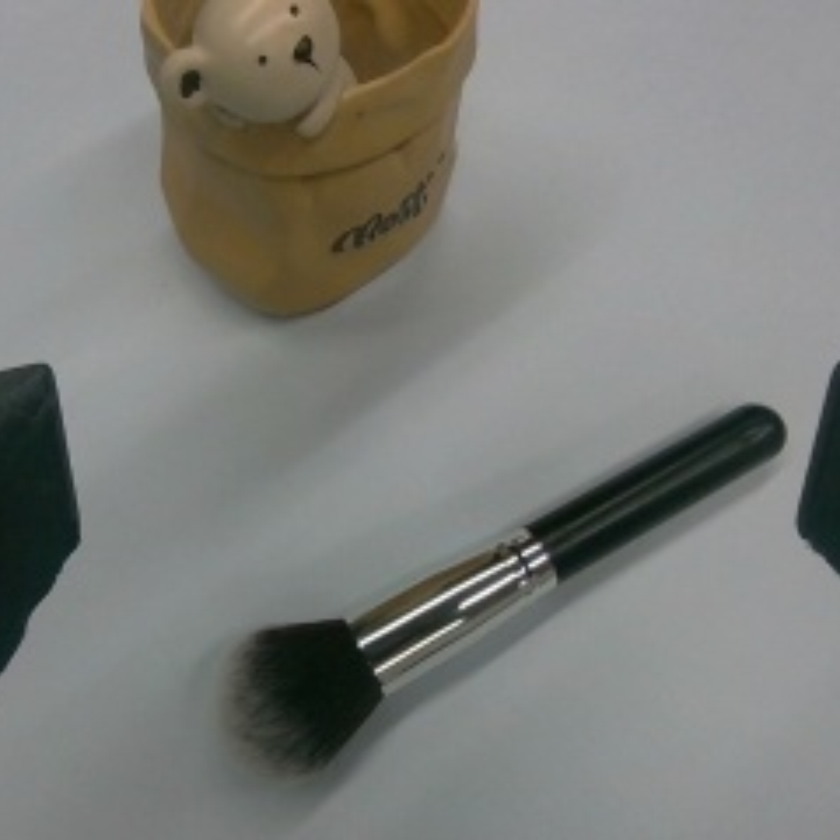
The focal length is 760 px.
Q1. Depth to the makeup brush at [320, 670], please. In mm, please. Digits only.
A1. 168

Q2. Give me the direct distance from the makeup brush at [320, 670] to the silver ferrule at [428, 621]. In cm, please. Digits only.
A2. 2.8

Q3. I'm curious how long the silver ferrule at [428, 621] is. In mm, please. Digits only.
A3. 50

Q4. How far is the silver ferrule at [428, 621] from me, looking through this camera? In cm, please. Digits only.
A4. 17.8

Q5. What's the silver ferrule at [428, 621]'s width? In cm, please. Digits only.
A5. 1.7

